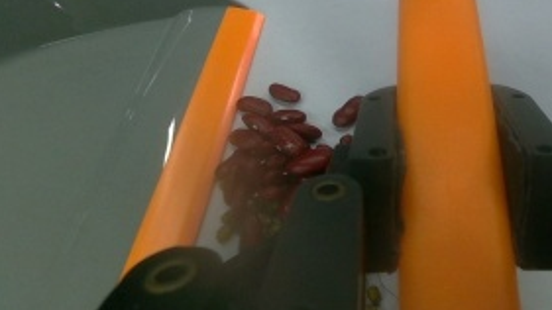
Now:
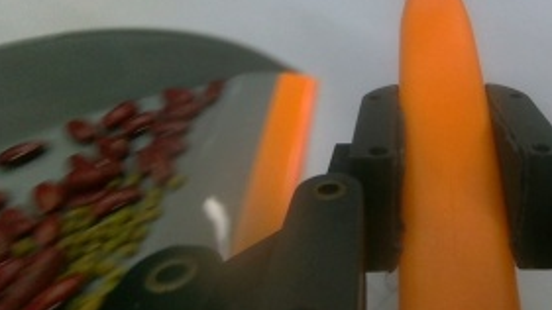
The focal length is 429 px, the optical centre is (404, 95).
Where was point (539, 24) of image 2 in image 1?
out of view
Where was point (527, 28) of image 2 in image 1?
out of view
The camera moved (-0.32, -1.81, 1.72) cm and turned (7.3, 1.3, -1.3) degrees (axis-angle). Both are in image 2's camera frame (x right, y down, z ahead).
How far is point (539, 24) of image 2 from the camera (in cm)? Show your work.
In image 1: out of view, so can't triangulate
Depth by eye ~ 23.3 cm
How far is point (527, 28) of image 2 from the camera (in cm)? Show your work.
In image 1: out of view, so can't triangulate
Depth by eye ~ 23.1 cm
